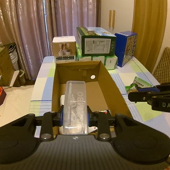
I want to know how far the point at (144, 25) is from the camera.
68.1 cm
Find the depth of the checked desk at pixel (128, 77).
59.3 cm
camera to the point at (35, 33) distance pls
125.6 cm
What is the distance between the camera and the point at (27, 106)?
68.7 cm
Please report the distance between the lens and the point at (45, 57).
74.2 cm
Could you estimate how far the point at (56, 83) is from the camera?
39.6 cm
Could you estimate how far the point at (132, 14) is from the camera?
62.0 cm
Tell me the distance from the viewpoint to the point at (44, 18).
110.8 cm
